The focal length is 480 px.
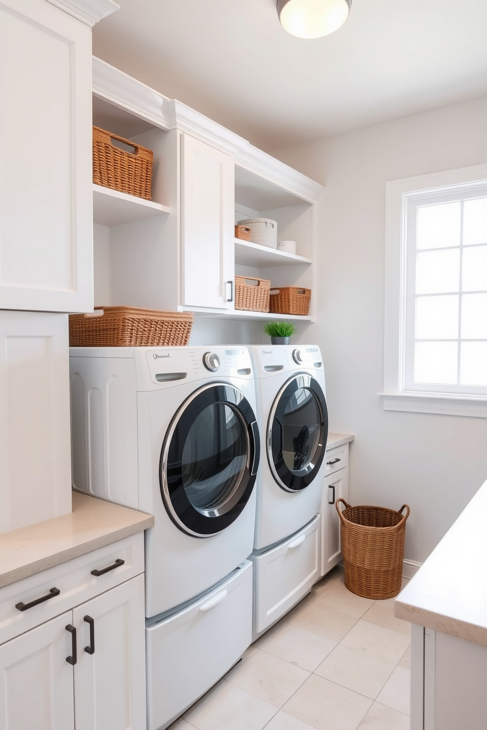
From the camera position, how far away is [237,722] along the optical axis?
5.68ft

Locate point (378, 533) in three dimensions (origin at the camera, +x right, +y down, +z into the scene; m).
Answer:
(0.70, 0.88, 2.51)

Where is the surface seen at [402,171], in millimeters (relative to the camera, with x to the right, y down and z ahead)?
(908, -1104, 2748)

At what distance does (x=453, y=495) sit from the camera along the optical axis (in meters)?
2.64

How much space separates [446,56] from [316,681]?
272 cm

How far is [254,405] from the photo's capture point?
200cm

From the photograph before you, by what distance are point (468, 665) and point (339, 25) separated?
6.56ft

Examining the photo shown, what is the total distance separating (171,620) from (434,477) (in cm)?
172

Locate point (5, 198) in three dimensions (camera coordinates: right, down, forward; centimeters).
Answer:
(-65, -45, 132)

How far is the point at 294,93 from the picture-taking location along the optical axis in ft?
7.95

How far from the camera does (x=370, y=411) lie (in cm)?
289

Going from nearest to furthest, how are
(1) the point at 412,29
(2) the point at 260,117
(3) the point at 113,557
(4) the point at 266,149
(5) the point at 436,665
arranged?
(5) the point at 436,665, (3) the point at 113,557, (1) the point at 412,29, (2) the point at 260,117, (4) the point at 266,149

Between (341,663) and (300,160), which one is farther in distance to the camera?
(300,160)

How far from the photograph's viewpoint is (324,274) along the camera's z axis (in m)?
3.05

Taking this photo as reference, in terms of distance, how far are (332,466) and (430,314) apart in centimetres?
104

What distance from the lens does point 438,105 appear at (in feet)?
8.50

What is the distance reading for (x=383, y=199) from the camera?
2.81 m

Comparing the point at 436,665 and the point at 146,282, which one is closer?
the point at 436,665

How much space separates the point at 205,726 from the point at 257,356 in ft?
4.53

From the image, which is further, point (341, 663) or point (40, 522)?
point (341, 663)

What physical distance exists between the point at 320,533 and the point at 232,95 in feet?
7.63

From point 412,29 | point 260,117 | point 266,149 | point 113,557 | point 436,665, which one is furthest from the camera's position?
point 266,149

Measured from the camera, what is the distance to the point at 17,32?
4.37ft
